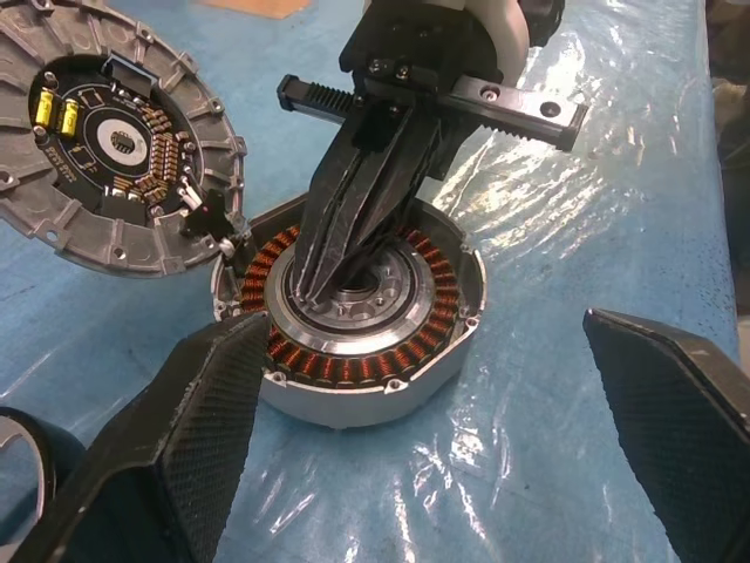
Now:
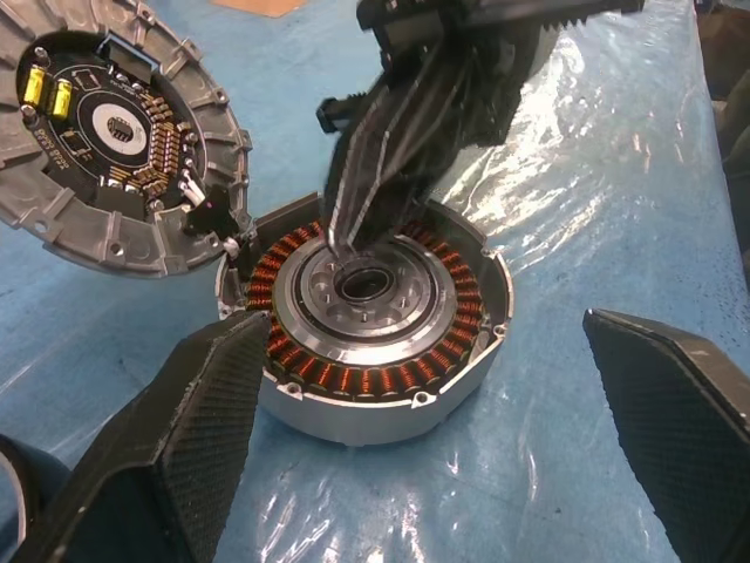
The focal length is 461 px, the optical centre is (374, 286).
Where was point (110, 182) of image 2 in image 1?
[114, 191]
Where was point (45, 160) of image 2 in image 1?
[55, 175]
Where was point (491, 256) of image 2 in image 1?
[469, 251]
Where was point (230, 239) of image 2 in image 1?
[225, 240]
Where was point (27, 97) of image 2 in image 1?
[38, 119]
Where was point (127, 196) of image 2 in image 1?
[129, 204]
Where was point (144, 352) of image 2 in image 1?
[151, 343]
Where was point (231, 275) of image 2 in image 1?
[227, 272]
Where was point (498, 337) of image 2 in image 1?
[470, 328]
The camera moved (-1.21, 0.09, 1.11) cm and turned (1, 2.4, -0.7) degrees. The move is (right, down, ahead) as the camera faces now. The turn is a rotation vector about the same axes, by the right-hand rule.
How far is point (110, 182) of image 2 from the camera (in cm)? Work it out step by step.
In image 1: (114, 191)
Lens distortion: small
Corrected for the turn = (114, 191) rotated by (-1, -2.4, 0.7) degrees = (90, 194)
Parallax in x = 90 - 110 = -20 px
Pixels from centre = 90 - 374 = -284 px
Depth = (focal length * move right - pixels from centre * move ahead) / parallax = (461 * (-1.21) - (-284) * 1.11) / (-20) = (-557.81 - (-315.24)) / (-20) = -242.57 / (-20) = 12.1 cm
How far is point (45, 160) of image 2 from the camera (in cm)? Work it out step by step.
In image 1: (55, 175)
Lens distortion: small
Corrected for the turn = (55, 175) rotated by (-1, -2.4, 0.7) degrees = (28, 176)
Parallax in x = 28 - 45 = -17 px
Pixels from centre = 28 - 374 = -346 px
Depth = (focal length * move right - pixels from centre * move ahead) / parallax = (461 * (-1.21) - (-346) * 1.11) / (-17) = (-557.81 - (-384.06)) / (-17) = -173.75 / (-17) = 10.2 cm
